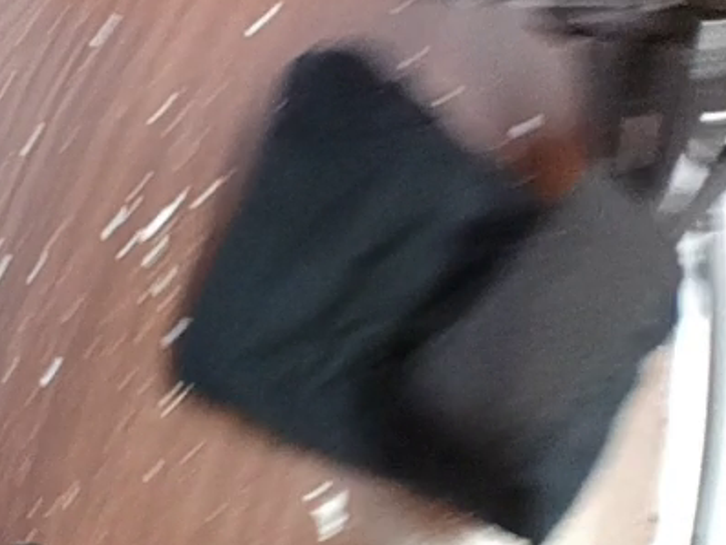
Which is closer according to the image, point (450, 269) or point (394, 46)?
point (450, 269)

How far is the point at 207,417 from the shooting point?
0.571ft

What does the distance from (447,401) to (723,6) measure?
4.94 inches

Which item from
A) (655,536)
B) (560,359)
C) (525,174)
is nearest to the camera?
(560,359)

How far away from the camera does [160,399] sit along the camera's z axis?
0.572 ft

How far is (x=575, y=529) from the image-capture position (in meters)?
0.17

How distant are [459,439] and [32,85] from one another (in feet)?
0.69

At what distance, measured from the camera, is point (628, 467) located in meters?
0.18

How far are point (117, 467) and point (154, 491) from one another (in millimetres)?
13

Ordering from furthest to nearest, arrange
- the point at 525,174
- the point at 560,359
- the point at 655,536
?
the point at 525,174 > the point at 655,536 > the point at 560,359

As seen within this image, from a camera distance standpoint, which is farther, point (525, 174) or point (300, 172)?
point (525, 174)

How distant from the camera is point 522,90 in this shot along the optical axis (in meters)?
0.24

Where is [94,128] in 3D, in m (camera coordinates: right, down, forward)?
(-0.100, -0.054, 0.211)

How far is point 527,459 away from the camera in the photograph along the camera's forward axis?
0.428ft

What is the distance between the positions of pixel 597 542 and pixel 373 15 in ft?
0.72

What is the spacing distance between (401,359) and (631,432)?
0.276 ft

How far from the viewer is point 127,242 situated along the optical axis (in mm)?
194

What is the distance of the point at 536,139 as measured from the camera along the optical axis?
0.23m

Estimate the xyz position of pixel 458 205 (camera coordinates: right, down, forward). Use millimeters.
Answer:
(29, -21, 188)

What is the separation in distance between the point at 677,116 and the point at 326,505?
14.7 cm

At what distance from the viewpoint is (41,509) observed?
0.15 m

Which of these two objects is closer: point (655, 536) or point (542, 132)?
point (655, 536)

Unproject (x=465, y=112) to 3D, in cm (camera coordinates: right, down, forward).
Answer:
(4.0, -6.2, 23.2)
